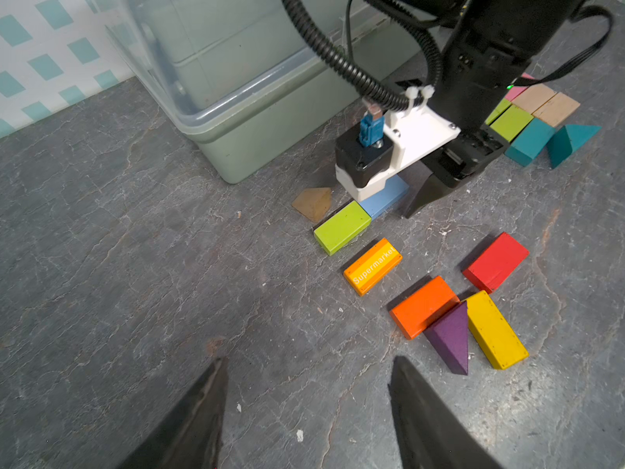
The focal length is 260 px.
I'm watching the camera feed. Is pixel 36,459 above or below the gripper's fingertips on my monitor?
below

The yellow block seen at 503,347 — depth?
0.232 meters

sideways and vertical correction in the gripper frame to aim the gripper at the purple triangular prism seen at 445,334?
0.121 meters right and 0.094 meters down

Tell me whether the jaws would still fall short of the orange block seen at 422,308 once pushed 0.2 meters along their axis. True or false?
false

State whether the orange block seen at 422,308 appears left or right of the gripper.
right

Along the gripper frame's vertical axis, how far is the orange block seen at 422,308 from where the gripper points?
0.090 meters down

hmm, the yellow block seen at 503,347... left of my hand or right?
right

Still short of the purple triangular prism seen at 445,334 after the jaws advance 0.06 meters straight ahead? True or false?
true

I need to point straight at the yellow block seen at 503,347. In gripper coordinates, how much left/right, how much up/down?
0.174 meters right and 0.106 meters down

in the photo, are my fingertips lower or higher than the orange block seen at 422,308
lower

